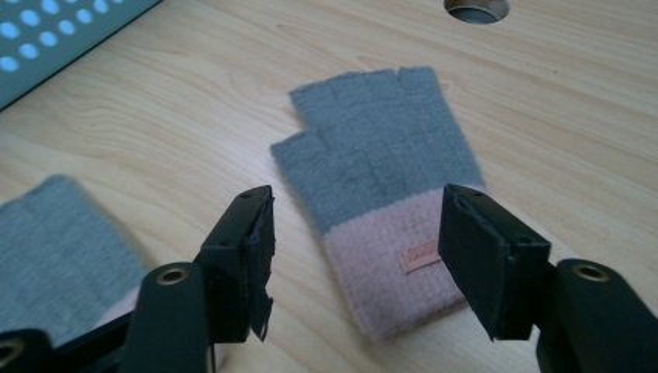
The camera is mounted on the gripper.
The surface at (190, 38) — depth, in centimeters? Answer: Close to 26.7 cm.
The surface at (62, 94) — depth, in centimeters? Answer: Close to 24.0 cm.
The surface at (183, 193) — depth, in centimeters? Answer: Close to 19.0 cm.
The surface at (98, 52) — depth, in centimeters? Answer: Close to 26.3 cm.
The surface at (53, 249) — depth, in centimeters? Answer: Close to 16.7 cm.
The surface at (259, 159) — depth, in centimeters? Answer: Close to 20.0 cm.
